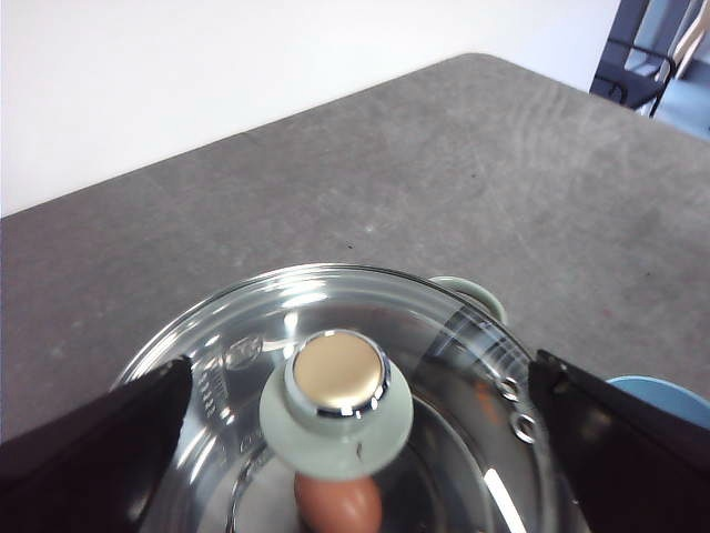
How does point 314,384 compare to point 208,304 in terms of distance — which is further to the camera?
point 208,304

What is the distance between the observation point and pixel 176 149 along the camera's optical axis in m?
0.681

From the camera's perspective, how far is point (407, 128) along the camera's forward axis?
75.1 centimetres

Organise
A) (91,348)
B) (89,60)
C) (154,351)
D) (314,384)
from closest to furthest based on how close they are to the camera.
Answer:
(314,384), (154,351), (91,348), (89,60)

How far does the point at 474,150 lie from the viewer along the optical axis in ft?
2.336

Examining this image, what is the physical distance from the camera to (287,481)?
13.01 inches

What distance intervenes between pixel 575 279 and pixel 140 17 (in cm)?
55.1

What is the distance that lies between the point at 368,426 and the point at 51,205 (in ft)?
1.818

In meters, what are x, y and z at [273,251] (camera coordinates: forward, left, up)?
(0.549, 0.098, 0.017)

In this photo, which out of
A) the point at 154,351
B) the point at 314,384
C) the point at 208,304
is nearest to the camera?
the point at 314,384

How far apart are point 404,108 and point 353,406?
2.201 feet

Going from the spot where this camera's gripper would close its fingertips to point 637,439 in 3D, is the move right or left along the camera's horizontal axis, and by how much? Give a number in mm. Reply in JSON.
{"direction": "right", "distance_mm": 49}

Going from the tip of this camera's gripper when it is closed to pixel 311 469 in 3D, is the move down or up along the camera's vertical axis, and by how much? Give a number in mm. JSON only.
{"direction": "down", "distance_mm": 58}

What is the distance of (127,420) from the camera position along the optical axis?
100 millimetres

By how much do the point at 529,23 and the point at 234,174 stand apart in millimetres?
769

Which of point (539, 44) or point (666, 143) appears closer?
point (666, 143)

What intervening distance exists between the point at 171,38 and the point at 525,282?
1.608 ft

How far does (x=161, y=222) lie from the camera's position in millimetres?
579

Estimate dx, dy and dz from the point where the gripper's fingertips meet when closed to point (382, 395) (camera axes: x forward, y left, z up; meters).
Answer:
(0.083, -0.008, -0.028)

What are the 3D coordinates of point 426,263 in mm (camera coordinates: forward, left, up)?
(542, -68, 4)

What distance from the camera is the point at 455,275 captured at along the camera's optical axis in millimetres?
531

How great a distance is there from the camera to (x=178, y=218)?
1.917 ft

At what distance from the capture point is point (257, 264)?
0.532 meters

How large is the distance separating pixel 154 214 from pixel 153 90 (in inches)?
6.16

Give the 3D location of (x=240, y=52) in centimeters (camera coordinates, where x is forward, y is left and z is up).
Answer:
(66.1, 16.1, 28.0)

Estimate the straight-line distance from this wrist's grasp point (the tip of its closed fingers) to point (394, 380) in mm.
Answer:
113

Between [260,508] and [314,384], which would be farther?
[260,508]
